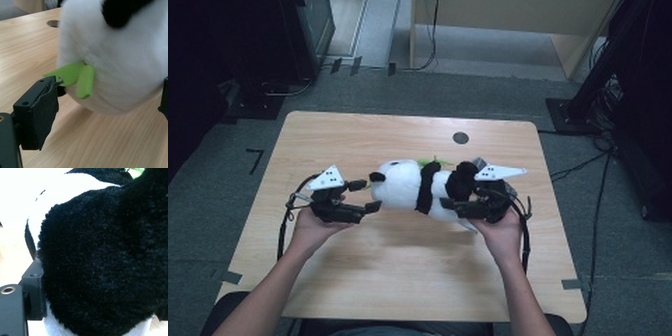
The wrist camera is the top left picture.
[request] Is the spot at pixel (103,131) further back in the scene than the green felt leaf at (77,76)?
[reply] yes
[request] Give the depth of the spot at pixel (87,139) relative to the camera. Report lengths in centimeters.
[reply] 19.6
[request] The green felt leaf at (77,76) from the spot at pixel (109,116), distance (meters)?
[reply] 0.117
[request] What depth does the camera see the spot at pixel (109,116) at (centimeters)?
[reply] 22.6
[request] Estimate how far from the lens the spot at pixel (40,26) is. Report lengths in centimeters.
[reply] 39.7
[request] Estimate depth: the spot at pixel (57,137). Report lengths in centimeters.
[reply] 19.3
